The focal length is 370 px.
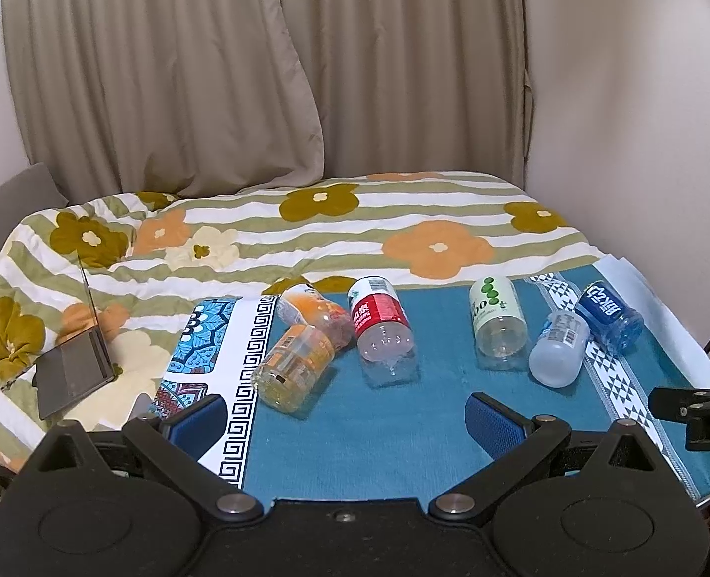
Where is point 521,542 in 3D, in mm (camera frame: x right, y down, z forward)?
(27, 40, 45)

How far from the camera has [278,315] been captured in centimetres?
49.9

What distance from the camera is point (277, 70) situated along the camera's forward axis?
1.14 metres

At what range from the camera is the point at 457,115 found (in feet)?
4.65

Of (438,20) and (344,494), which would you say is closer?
(344,494)

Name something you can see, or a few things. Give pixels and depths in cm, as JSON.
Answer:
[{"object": "laptop", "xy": [76, 361], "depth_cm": 68.7}, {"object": "patterned white mat", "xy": [224, 346], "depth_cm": 45.6}, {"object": "flowered striped quilt", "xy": [353, 226], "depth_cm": 107.7}, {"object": "teal cloth", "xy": [402, 434], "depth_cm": 34.1}]

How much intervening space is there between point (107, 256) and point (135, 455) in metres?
1.26

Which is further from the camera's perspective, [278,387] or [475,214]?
[475,214]

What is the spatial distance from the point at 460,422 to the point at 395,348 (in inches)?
4.07

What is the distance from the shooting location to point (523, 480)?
6.6 cm

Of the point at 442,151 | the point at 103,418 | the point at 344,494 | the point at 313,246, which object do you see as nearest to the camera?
the point at 344,494

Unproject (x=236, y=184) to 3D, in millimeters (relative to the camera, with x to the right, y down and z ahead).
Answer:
(-493, -442, 1467)

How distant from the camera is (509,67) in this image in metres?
1.26

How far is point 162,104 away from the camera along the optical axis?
1.23 meters

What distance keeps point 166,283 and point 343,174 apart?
894 millimetres

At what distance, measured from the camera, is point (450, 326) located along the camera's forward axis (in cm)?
45.9

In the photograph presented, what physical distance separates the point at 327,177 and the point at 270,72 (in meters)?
0.51

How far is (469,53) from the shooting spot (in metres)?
1.26
